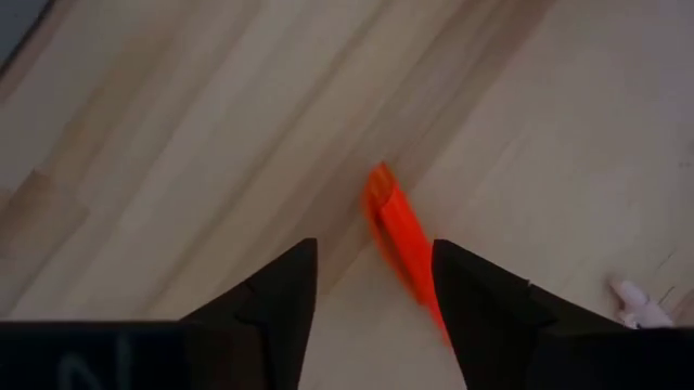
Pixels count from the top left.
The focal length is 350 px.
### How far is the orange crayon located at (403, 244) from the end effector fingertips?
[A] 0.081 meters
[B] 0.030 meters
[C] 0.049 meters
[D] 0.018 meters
[D] 0.018 meters

